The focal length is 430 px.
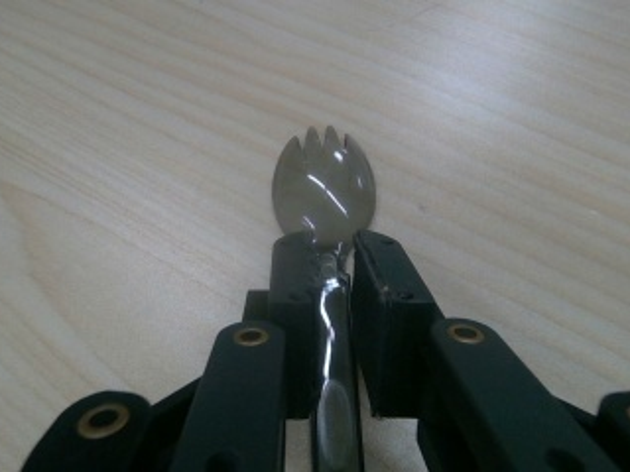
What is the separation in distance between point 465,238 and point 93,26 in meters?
0.162

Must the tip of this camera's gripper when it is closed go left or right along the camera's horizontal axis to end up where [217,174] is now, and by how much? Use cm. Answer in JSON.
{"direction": "left", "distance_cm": 3.4}

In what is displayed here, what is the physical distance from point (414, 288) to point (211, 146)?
0.091 m

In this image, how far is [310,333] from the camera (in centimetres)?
7.8

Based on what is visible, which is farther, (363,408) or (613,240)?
(613,240)

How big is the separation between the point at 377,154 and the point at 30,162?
0.373 feet

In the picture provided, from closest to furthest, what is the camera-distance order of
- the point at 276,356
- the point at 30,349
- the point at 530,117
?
the point at 276,356
the point at 30,349
the point at 530,117

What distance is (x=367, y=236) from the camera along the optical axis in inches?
3.83

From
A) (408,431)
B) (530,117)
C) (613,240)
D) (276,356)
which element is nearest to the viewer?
(276,356)

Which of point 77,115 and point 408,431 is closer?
point 408,431

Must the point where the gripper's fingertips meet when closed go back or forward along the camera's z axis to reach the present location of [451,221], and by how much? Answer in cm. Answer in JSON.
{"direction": "forward", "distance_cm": 2.0}

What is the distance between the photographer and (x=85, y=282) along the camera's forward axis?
11.7 cm

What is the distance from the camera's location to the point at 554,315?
120 millimetres

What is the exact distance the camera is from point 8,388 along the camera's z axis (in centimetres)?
10.2

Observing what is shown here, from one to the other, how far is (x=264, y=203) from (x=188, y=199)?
2.6 cm

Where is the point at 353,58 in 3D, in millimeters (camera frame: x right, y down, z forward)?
(15, -68, 164)

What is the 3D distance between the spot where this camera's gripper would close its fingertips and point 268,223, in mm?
19

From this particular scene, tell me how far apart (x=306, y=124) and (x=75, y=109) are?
0.267 feet

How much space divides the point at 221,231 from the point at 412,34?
113 mm

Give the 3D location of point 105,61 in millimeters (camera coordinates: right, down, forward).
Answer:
(-79, -66, 157)

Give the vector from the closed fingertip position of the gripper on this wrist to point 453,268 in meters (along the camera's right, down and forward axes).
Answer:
(0.037, 0.003, 0.013)

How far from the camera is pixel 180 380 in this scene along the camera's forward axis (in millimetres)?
106

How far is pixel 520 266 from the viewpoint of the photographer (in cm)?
12.7

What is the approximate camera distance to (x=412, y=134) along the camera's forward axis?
14.8cm

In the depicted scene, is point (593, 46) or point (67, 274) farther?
point (593, 46)

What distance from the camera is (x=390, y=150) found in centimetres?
14.4

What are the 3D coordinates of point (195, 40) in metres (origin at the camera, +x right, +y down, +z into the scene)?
(-0.047, -0.077, 0.165)
